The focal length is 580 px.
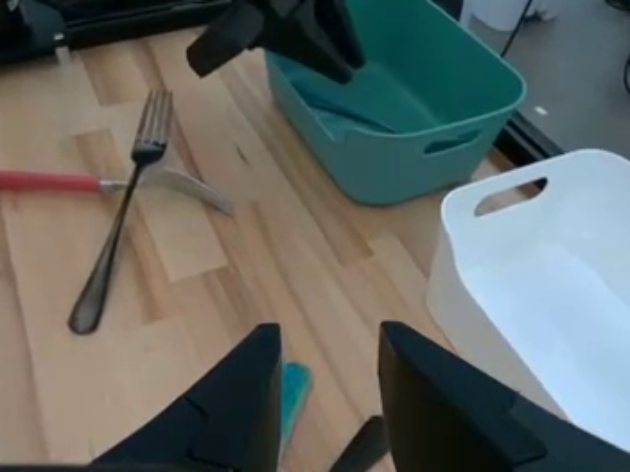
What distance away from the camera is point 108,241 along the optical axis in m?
0.390

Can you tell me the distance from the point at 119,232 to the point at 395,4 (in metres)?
0.310

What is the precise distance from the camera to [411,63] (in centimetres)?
52.4

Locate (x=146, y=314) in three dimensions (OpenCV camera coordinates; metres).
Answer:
(-0.106, 0.050, 0.361)

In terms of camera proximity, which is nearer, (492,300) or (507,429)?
(507,429)

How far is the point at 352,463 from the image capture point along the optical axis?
30.8cm

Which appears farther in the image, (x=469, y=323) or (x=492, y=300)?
(x=492, y=300)

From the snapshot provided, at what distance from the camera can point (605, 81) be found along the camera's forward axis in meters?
2.100

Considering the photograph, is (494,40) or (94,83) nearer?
(94,83)

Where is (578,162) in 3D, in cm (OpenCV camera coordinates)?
(16.2, -4.5, 36.9)

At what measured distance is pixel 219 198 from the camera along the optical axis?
0.423 m

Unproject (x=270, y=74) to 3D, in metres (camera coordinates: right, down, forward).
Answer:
(-0.039, -0.137, 0.498)

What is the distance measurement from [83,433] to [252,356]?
0.861 ft

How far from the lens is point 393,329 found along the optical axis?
0.103 m

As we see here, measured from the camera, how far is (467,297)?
0.323 m

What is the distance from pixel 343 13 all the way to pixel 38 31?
292mm

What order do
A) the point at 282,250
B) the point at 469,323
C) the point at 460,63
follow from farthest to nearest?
the point at 460,63 > the point at 282,250 > the point at 469,323

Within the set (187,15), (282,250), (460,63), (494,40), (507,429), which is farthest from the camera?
(494,40)

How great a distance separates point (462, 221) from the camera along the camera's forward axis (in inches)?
13.94

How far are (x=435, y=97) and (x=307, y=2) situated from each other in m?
0.153

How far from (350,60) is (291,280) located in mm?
179

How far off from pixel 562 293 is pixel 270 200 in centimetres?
21.2

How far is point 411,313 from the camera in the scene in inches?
14.94
